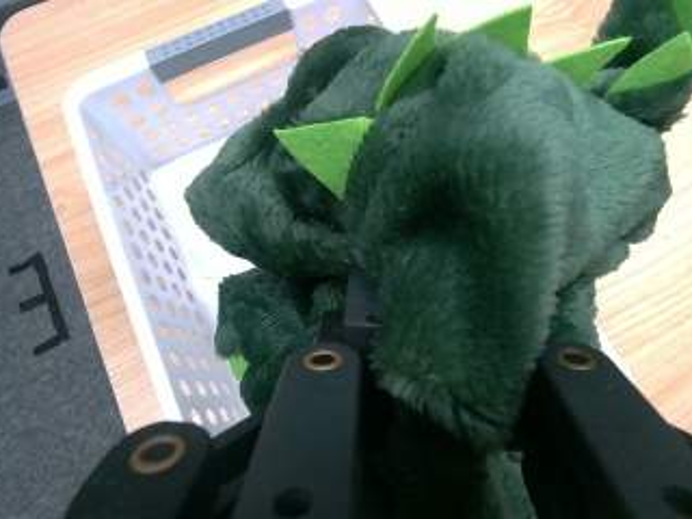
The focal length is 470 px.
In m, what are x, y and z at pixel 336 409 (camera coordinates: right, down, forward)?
(-0.001, 0.020, 0.063)

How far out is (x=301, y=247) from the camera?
0.107 metres

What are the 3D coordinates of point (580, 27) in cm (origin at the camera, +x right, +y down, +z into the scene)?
(16.7, -16.5, 32.1)

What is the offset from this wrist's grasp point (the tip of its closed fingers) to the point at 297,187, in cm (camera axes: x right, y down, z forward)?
(-2.7, -2.2, -1.0)

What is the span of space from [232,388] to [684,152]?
31.2cm

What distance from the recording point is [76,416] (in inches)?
34.45

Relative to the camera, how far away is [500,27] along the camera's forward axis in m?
0.080

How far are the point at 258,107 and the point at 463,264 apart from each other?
264mm

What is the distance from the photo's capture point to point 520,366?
63mm

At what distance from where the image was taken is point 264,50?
299 millimetres

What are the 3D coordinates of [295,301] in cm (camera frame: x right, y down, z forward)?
(-1.3, 1.1, 12.4)

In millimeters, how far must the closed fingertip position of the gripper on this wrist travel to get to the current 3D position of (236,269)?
191

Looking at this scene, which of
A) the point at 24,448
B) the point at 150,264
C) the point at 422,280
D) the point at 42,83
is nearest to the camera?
the point at 422,280

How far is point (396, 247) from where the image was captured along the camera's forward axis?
0.072m

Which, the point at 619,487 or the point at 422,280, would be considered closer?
the point at 619,487

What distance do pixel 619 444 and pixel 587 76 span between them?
72 millimetres

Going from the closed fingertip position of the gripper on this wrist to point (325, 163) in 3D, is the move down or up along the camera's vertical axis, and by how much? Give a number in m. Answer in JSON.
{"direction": "up", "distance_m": 0.024}

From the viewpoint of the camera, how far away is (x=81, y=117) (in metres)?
0.239

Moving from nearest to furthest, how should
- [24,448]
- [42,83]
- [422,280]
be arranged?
[422,280], [42,83], [24,448]

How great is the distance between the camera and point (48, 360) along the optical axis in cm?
90.9

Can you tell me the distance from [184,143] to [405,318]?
10.63 inches

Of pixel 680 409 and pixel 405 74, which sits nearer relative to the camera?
pixel 405 74

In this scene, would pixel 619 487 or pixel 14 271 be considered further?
pixel 14 271

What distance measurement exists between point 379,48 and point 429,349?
2.35 inches

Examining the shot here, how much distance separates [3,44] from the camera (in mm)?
355

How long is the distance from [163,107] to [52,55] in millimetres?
147

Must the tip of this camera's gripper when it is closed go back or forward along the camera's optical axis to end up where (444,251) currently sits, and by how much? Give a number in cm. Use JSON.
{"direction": "back", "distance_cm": 4.4}
